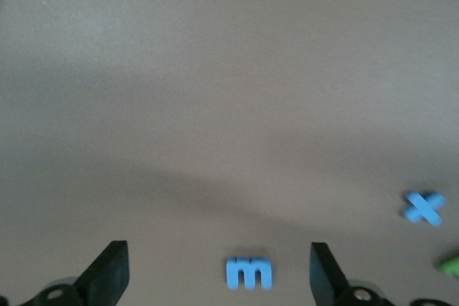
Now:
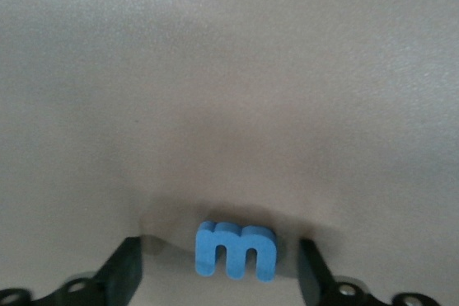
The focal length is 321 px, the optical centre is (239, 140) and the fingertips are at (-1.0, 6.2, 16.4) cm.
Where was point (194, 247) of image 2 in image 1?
[225, 272]
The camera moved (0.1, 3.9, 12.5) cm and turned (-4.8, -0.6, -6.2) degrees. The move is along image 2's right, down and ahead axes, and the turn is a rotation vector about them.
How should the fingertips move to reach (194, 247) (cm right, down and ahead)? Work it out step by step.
In image 1: (225, 272)
Lens distortion: small
With the camera's turn undone = (225, 272) rotated by (4.8, 0.6, 6.2) degrees = (216, 240)
Parallax in x = 216 - 194 = 22 px
Pixels from centre = 216 - 239 = -23 px
Depth = (focal length * move right - pixels from centre * move ahead) / parallax = (321 * 0.1 - (-23) * 12.5) / 22 = (32.1 - (-287.5)) / 22 = 319.6 / 22 = 14.5 cm
Right of the camera = (x - centre x) * depth / focal length = (194 - 239) * 14.5 / 321 = -2.0 cm
Down from the camera = (y - centre y) * depth / focal length = (247 - 140) * 14.5 / 321 = 4.8 cm
From the fingertips = (right, down, depth) - fingertips = (-2.0, 4.8, 14.5) - (-1.0, 6.2, 16.4) = (-1.0, -1.4, -1.9) cm
Between the fingers? maybe
